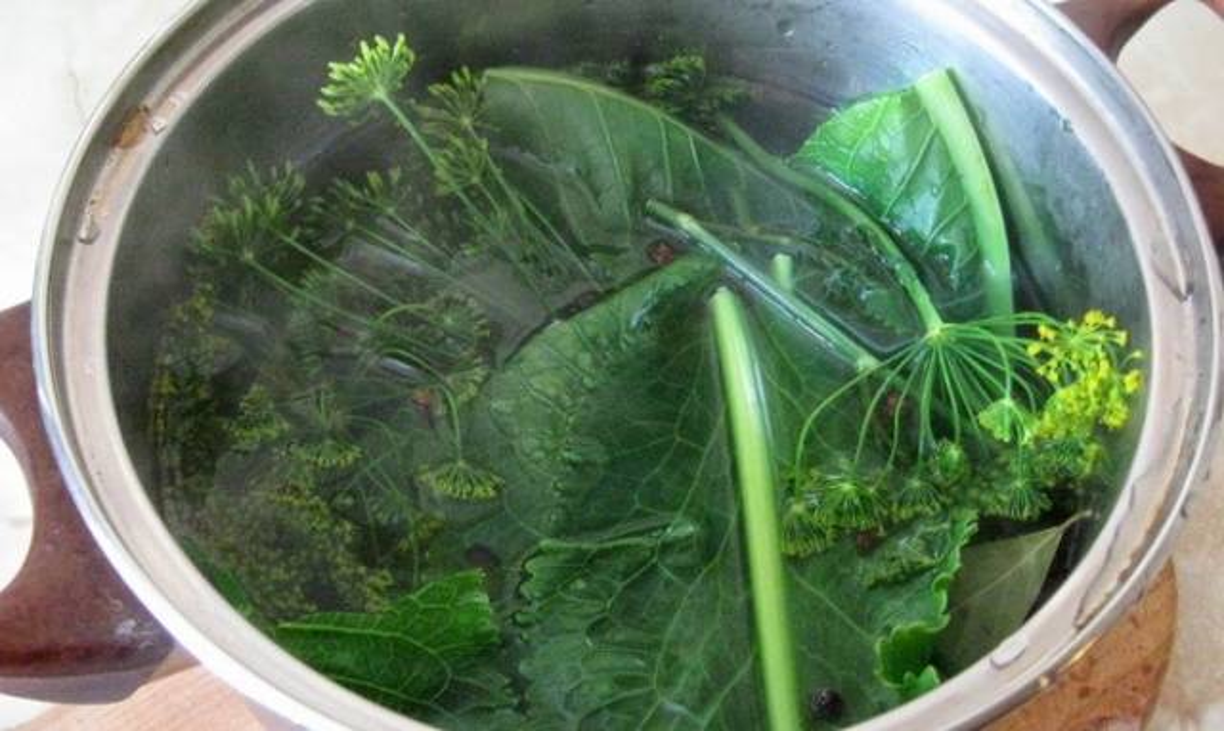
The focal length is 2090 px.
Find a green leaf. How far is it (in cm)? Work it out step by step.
Pixel: (683, 173)
Opposite edges: (488, 104), (917, 322)
Apparent size = sqrt((917 - 488)^2 + (322 - 104)^2) = 481 px
Real size ≈ 11.0 cm
Distance = focal length * real size / apparent size = 2090 * 11.0 / 481 = 47.8 cm
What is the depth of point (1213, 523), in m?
0.522
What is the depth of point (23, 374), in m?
0.401
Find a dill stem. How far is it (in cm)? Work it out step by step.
Pixel: (765, 286)
Opposite edges: (651, 201), (876, 366)
Apparent size = sqrt((876 - 651)^2 + (366 - 201)^2) = 279 px
Real size ≈ 6.2 cm
Distance = focal length * real size / apparent size = 2090 * 6.2 / 279 = 46.4 cm
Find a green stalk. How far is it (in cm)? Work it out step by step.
Pixel: (974, 186)
Opposite edges: (938, 71), (1012, 330)
Apparent size = sqrt((1012 - 938)^2 + (330 - 71)^2) = 269 px
Real size ≈ 5.9 cm
Distance = focal length * real size / apparent size = 2090 * 5.9 / 269 = 45.8 cm
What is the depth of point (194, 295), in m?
0.452
